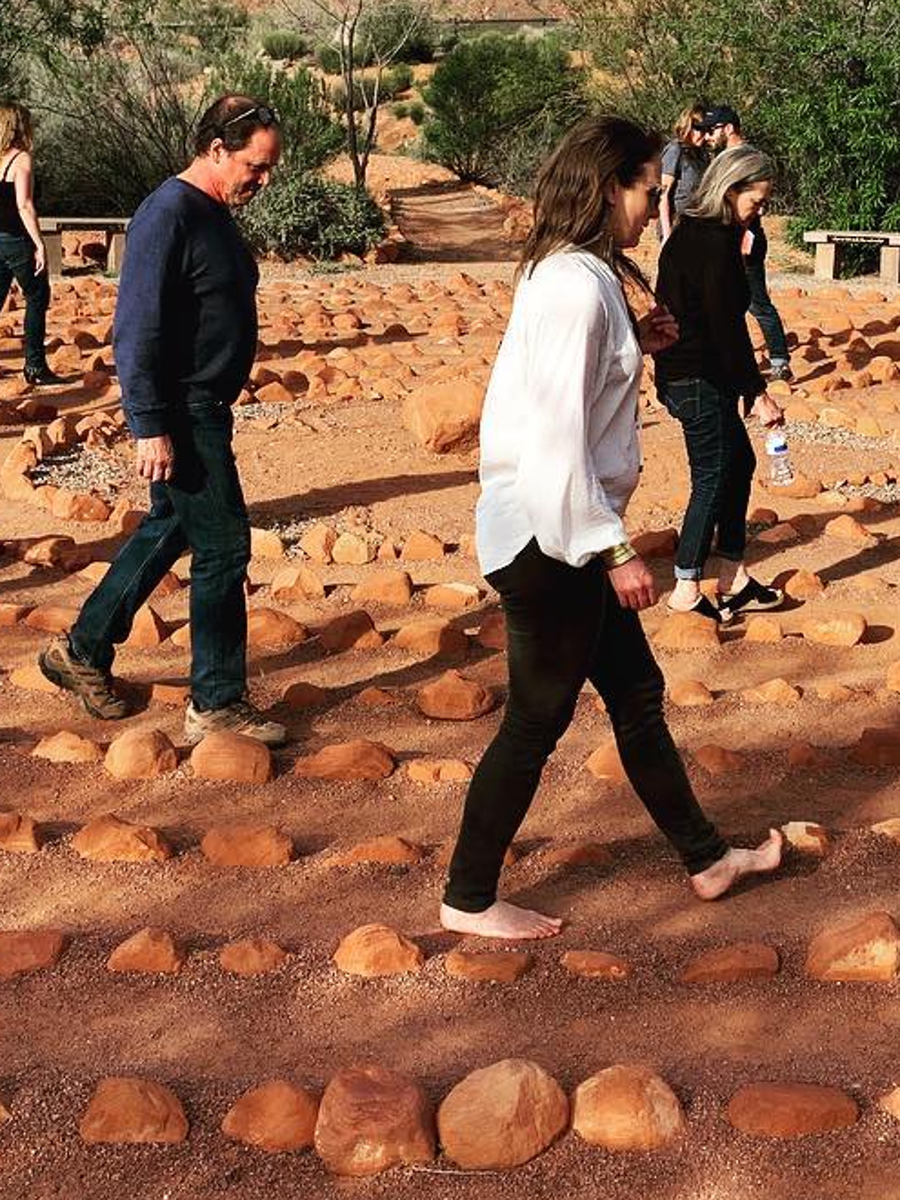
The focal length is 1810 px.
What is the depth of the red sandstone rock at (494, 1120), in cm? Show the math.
Endpoints: (436, 1115), (569, 1114)
True size ≈ 21.5 cm
Size in pixels = √((569 - 436)² + (1115 - 1114)²) = 133 px
Depth = focal length · true size / size in pixels = 1810 · 21.5 / 133 = 292.6 cm
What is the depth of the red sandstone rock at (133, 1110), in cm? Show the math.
Endpoints: (79, 1122), (188, 1122)
True size ≈ 17.8 cm
Size in pixels = 188 - 79 = 109 px
Depth = focal length · true size / size in pixels = 1810 · 17.8 / 109 = 295.6 cm
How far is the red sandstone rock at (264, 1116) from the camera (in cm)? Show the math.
Endpoints: (222, 1118), (317, 1118)
True size ≈ 15.6 cm
Size in pixels = 317 - 222 = 95 px
Depth = focal length · true size / size in pixels = 1810 · 15.6 / 95 = 297.2 cm
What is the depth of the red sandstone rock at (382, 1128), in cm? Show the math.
Endpoints: (315, 1123), (432, 1122)
True size ≈ 18.7 cm
Size in pixels = √((432 - 315)² + (1123 - 1122)²) = 117 px
Depth = focal length · true size / size in pixels = 1810 · 18.7 / 117 = 289.3 cm
